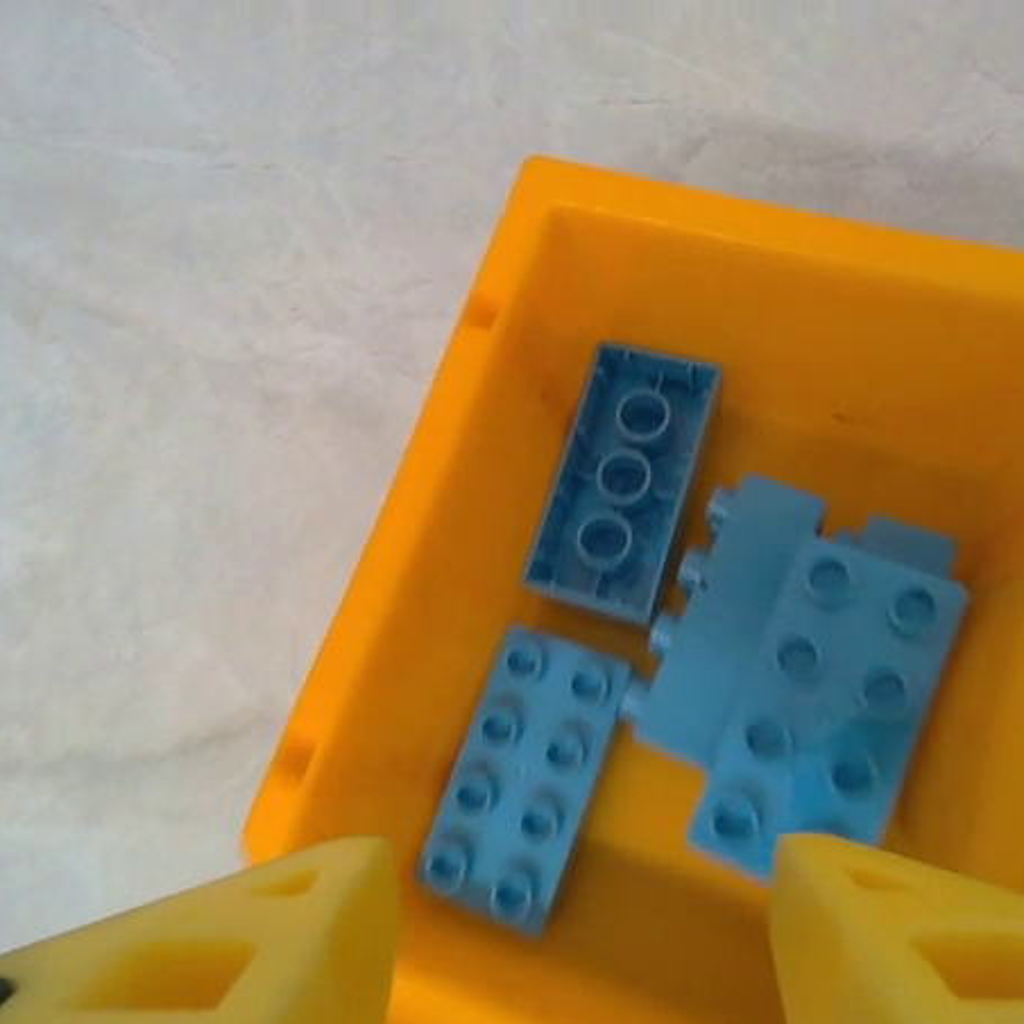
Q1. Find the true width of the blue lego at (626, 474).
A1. 3.0 centimetres.

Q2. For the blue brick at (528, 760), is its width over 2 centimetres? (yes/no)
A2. Yes.

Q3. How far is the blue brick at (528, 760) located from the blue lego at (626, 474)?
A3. 7.1 centimetres.

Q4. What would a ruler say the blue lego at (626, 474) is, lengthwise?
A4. 6.2 centimetres.

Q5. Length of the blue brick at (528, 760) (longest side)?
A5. 6.2 centimetres.

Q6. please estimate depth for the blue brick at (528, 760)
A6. 20.2 centimetres.

